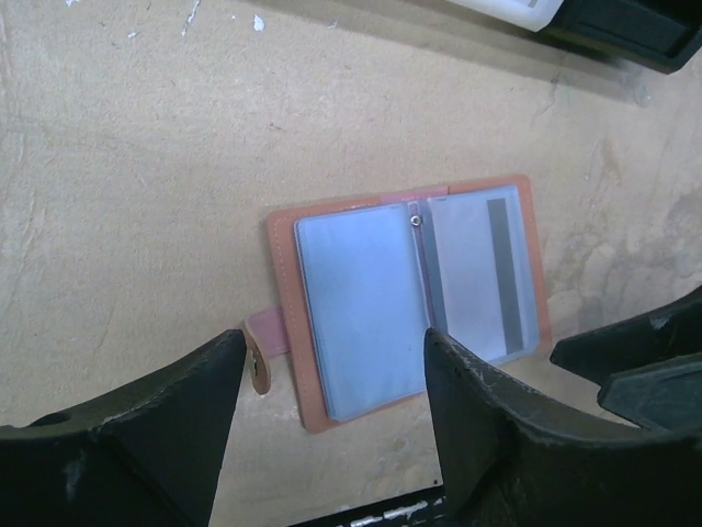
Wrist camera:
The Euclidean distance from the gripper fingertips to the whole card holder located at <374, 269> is 64 mm.
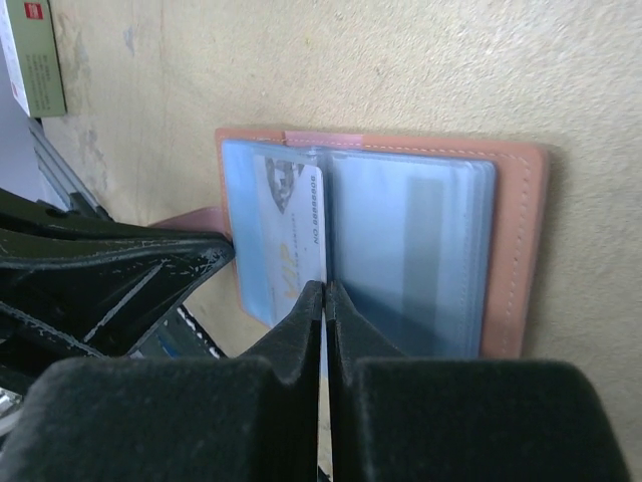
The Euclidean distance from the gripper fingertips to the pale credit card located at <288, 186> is 42 mm.
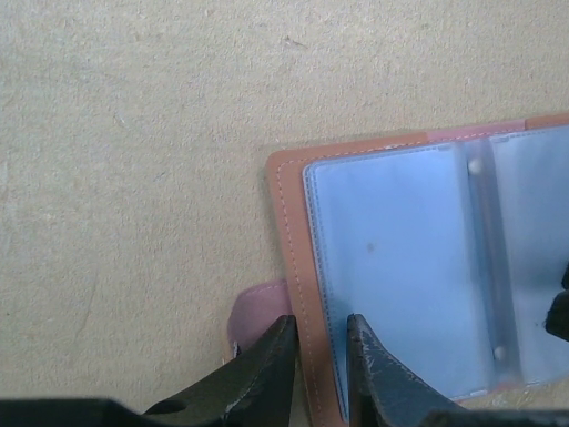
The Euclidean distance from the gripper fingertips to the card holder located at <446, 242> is 54 mm.
